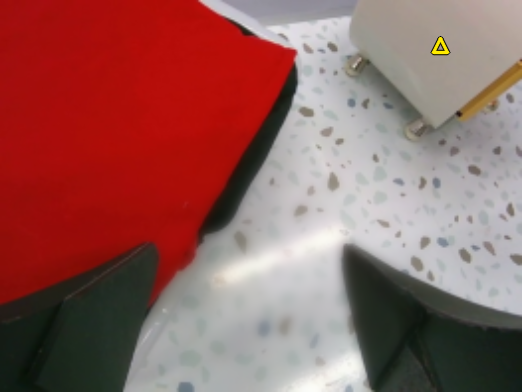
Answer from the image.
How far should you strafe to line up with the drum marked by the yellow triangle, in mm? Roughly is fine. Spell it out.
right: one hundred eighty-four millimetres

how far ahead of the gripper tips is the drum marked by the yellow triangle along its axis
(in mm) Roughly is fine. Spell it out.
two hundred forty-one millimetres

